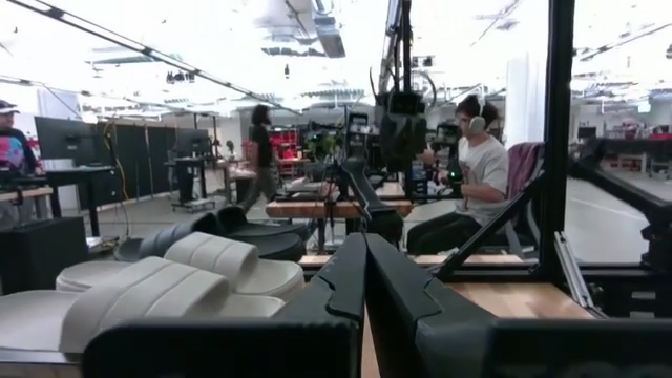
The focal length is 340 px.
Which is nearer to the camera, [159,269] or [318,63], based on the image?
[159,269]

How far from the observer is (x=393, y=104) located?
0.592 m

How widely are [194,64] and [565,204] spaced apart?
5381 mm

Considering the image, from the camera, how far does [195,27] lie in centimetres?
427.1

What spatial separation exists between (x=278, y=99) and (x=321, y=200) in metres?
3.447

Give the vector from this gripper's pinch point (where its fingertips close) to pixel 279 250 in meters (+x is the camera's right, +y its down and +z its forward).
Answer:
(-0.084, 0.056, 0.324)

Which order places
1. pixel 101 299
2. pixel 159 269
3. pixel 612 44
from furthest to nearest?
pixel 612 44
pixel 159 269
pixel 101 299

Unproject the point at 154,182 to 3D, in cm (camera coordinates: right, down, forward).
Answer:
(-267.3, -14.1, 493.7)

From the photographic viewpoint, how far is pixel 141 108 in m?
4.913

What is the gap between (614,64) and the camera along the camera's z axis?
429.1cm

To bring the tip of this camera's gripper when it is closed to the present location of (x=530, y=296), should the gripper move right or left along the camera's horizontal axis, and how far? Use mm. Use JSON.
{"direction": "right", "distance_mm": 375}

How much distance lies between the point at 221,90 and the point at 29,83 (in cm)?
215.1

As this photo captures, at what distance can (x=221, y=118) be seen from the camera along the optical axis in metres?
5.340

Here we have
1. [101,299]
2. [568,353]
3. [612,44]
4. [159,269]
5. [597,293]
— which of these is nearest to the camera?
[568,353]

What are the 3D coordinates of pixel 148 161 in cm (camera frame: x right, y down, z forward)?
(-271.6, -44.0, 484.7)

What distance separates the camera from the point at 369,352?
513 mm

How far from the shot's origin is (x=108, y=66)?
4428 mm

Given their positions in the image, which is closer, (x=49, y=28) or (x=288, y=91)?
(x=49, y=28)

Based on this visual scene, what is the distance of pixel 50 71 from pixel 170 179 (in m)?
1.918

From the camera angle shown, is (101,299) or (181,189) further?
(181,189)

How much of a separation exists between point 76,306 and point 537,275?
805 millimetres

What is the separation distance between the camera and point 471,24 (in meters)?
4.267

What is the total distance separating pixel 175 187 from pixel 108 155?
1.247 metres

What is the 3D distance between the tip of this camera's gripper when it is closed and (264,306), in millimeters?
204

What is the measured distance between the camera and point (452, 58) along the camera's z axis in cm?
455.2

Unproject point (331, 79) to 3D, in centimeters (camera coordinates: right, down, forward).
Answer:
(-9.7, -159.0, 480.4)

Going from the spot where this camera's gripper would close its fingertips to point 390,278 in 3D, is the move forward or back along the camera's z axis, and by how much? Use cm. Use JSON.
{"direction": "back", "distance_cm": 3.5}
